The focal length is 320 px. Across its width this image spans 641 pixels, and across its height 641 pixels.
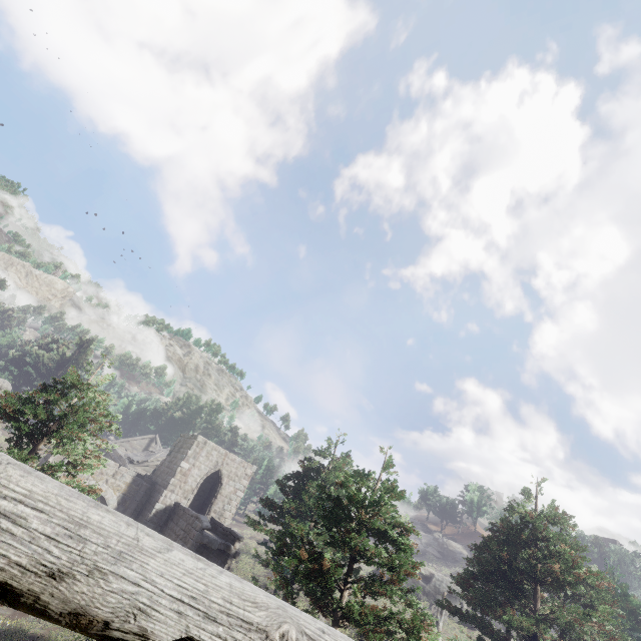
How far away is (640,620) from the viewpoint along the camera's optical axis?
21328 mm

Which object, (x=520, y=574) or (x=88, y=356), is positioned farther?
(x=88, y=356)

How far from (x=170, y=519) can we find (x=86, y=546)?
1023 inches

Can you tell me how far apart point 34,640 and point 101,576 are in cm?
1930

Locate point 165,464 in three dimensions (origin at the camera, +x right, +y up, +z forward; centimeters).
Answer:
(-1278, -1187, 2647)

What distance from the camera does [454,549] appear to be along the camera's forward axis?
68375mm

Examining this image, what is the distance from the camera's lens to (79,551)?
1.44 meters

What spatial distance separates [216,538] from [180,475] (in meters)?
5.50

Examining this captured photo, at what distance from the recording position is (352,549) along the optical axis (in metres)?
10.3

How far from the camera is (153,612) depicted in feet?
4.99

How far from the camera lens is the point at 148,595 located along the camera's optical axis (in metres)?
1.53

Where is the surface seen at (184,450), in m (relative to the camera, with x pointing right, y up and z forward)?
(-10.75, -10.28, 25.39)

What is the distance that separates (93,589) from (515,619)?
18654 mm

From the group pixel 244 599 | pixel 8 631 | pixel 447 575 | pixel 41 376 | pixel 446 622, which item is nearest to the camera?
pixel 244 599

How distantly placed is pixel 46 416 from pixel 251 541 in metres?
41.8

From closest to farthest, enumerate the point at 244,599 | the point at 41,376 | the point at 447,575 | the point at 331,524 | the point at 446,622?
the point at 244,599, the point at 331,524, the point at 446,622, the point at 41,376, the point at 447,575

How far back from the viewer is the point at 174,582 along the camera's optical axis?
5.33 ft

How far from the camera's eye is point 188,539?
1895cm

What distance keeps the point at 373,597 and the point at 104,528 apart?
1106 centimetres

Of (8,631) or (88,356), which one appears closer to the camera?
(8,631)

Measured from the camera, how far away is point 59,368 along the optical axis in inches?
1718

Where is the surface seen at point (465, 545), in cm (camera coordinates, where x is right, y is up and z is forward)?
(3246, -5042, 7188)

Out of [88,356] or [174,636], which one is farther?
[88,356]
